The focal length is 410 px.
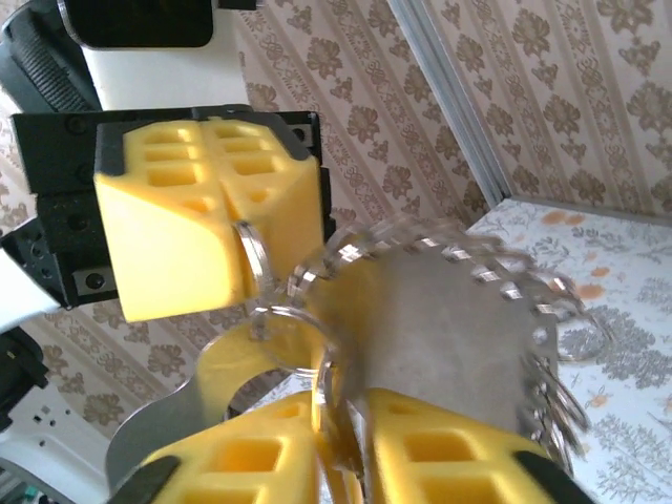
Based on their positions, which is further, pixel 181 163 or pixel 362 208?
pixel 362 208

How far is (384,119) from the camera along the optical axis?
0.794 meters

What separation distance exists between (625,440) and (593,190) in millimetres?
441

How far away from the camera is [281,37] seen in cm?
70.0

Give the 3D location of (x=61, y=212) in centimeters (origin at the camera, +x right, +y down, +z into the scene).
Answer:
(-8.9, -1.3, 13.0)

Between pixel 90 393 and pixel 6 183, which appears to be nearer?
pixel 6 183

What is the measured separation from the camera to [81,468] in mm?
411

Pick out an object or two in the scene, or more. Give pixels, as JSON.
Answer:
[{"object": "keyring", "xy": [478, 275]}, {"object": "key", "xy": [233, 362]}]

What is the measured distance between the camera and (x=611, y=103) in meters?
0.553

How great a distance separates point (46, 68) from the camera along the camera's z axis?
0.177m

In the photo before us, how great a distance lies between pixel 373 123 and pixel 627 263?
48.1cm

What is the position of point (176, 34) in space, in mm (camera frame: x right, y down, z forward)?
(-51, -69, 128)

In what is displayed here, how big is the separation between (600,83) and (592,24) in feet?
0.262

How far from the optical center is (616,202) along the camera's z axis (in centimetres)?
65.9

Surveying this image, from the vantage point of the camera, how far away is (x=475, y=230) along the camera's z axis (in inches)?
32.40

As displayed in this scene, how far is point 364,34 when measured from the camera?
2.437ft

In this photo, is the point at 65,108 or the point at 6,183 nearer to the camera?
the point at 65,108
